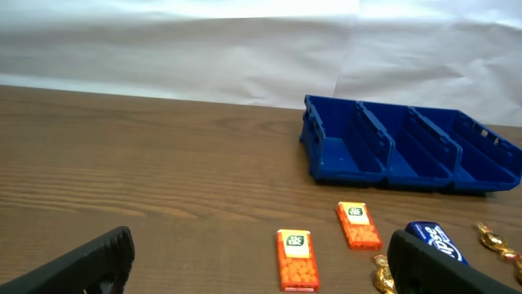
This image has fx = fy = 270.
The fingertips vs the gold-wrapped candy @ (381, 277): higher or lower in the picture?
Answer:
Higher.
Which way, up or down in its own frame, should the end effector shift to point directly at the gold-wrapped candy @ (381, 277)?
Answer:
Down.
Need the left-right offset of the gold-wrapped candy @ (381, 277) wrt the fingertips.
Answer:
12.0 centimeters right.
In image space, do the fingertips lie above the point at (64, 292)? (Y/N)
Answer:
Y.
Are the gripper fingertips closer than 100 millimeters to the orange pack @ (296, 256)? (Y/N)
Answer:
N.
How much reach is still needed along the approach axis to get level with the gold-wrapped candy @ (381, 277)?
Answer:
11.7 centimeters.
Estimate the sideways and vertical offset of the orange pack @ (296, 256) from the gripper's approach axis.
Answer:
3.4 centimeters right and 14.8 centimeters down.
